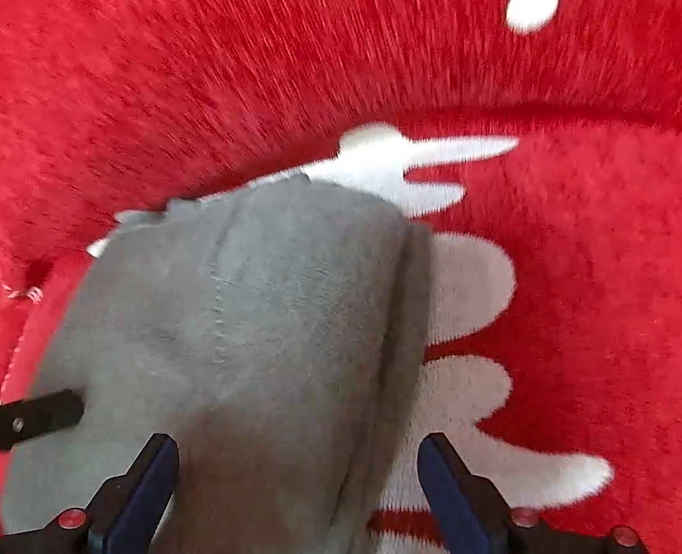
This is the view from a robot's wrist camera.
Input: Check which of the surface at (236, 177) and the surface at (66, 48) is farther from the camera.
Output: The surface at (236, 177).
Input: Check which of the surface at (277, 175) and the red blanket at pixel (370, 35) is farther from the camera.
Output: The surface at (277, 175).
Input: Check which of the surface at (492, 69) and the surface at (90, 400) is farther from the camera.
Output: The surface at (492, 69).
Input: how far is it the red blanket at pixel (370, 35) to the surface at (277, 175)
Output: 4.8 in.
